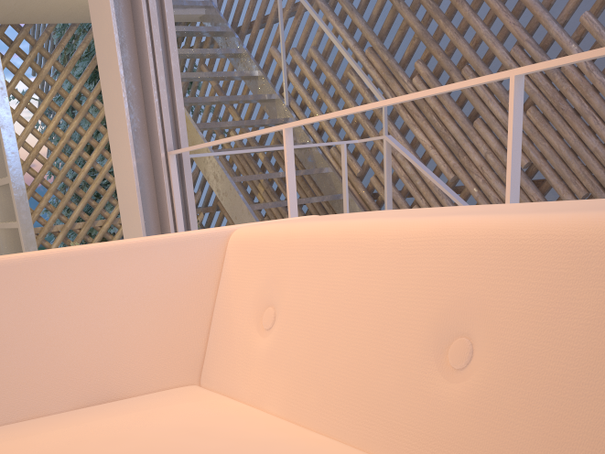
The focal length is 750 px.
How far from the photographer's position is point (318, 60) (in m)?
3.57

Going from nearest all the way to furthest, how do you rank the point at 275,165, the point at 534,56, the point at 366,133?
1. the point at 534,56
2. the point at 366,133
3. the point at 275,165

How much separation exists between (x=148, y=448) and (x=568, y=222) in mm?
305

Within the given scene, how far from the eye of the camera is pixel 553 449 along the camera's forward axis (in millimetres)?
400

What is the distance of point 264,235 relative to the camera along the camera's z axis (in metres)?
0.73

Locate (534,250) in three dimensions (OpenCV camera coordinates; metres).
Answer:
(0.13, 0.02, 0.46)

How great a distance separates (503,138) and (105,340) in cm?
232

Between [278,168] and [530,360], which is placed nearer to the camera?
[530,360]

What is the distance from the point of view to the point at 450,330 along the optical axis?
50cm

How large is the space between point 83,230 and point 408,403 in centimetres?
373

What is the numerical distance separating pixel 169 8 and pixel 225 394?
5.01 ft

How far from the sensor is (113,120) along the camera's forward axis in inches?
82.2

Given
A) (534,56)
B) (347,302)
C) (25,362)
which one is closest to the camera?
(347,302)

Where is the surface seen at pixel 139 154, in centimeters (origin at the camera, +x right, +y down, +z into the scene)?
(-42, -18, 210)

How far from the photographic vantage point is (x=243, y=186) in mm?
4122

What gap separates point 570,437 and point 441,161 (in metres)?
2.72

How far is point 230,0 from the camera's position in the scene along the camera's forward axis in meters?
4.14

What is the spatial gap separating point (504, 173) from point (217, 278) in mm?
2218

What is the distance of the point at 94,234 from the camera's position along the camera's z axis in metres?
5.54

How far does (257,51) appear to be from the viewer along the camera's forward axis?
157 inches

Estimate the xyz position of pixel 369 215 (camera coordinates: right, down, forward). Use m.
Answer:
(0.05, -0.01, 0.67)

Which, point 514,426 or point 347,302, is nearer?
point 514,426

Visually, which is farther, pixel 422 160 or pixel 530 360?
pixel 422 160
